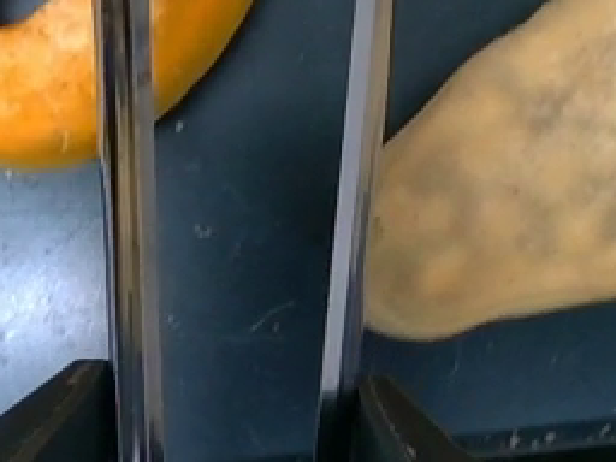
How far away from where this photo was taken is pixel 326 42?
0.221 meters

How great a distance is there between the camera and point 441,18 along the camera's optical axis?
0.223m

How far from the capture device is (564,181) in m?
0.185

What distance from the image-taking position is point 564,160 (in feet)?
0.607

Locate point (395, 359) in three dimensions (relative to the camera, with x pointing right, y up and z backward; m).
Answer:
(0.021, -0.031, -0.226)

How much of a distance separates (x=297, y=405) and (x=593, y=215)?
0.082 meters

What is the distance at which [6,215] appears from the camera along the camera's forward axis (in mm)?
216

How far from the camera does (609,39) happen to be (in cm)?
19.0

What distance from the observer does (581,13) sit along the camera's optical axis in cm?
19.1

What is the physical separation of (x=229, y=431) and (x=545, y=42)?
112mm

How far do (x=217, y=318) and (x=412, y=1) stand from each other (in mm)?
86

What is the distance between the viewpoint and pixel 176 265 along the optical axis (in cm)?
22.0

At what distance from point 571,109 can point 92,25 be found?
9.1cm

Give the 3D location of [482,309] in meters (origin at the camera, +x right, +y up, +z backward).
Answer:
(0.034, -0.015, -0.186)

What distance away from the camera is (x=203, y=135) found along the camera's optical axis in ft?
0.720

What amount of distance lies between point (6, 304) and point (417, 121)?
10.4 cm

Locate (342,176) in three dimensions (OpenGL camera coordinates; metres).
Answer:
(0.007, 0.011, -0.202)
